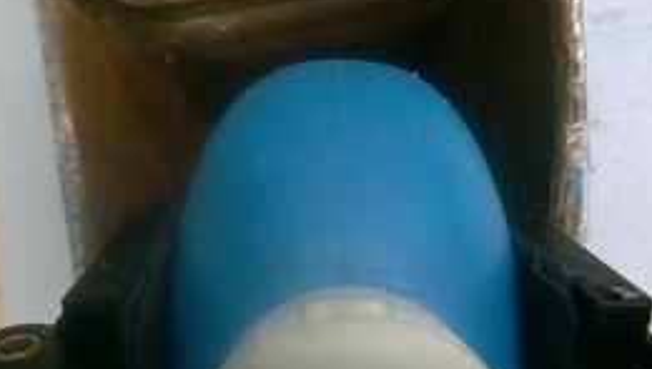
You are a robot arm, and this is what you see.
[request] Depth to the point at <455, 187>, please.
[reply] 85 mm.
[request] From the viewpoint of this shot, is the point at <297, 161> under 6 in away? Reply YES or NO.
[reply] YES.
